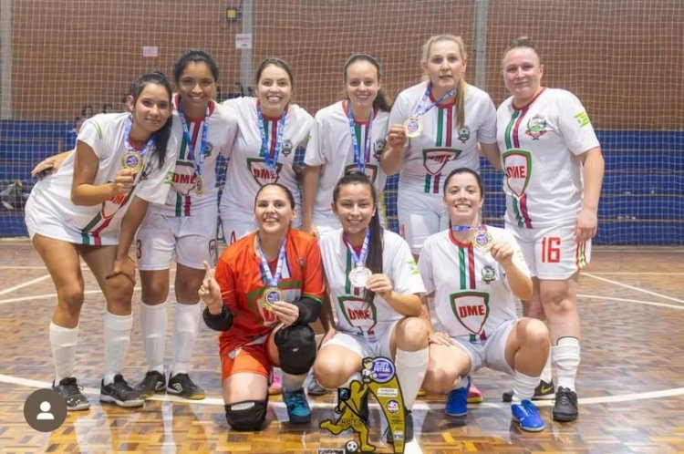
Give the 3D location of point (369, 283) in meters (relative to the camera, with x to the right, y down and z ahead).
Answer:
(0.11, 0.23, 2.84)

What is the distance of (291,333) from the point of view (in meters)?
3.07

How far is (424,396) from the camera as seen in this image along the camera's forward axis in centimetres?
358

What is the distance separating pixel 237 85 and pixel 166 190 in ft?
28.1

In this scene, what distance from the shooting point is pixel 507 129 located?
11.4 feet

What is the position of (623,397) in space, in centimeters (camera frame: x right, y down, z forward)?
(141, 85, 354)

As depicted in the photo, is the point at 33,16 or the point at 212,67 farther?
the point at 33,16

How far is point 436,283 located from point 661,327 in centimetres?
295

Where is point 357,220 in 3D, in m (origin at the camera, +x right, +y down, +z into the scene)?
(0.07, -0.03, 3.08)

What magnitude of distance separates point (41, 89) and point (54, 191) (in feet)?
33.2

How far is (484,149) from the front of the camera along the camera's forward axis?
12.5 ft

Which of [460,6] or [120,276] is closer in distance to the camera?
[120,276]

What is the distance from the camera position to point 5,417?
10.1 feet

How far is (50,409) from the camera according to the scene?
2.56 m

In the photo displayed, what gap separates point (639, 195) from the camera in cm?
1156

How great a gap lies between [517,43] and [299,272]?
1.54m

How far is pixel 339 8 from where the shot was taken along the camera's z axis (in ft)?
39.5

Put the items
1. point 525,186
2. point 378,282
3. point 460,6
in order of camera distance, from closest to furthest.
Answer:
point 378,282 → point 525,186 → point 460,6

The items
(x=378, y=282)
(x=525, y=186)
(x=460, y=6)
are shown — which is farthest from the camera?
(x=460, y=6)

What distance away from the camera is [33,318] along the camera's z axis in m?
5.40

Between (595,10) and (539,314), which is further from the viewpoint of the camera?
(595,10)

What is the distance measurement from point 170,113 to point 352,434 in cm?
169

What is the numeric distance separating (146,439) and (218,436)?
0.95ft
